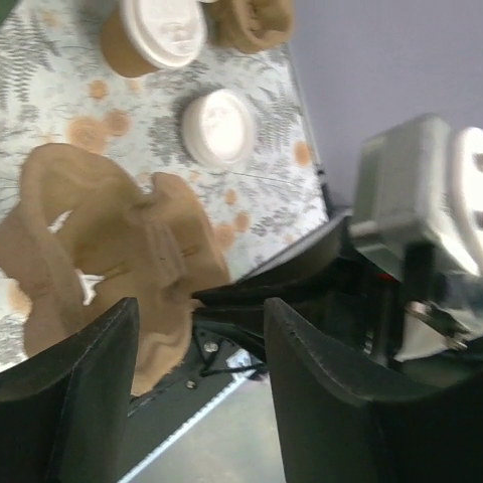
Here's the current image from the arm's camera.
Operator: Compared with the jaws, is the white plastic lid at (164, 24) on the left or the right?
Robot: The answer is left.
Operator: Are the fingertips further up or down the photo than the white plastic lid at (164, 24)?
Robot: The fingertips are further down in the photo.
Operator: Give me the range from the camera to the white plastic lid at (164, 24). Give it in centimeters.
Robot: It's roughly 40.3 cm from the lens.
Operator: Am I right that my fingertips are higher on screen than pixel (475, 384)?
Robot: Yes.
